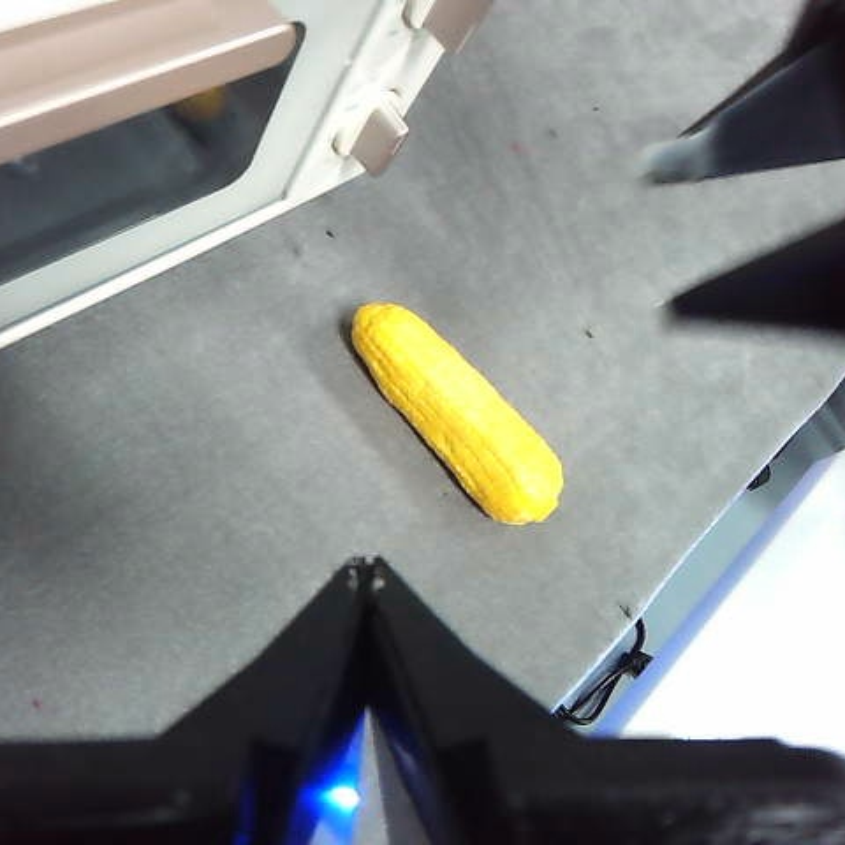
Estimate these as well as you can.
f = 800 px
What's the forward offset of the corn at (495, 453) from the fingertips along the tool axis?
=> 0.238 meters
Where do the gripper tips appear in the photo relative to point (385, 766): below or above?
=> Above
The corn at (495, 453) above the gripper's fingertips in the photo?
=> Yes
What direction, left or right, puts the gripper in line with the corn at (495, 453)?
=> Right
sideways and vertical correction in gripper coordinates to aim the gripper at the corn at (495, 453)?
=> 0.059 meters to the right; 0.072 meters down
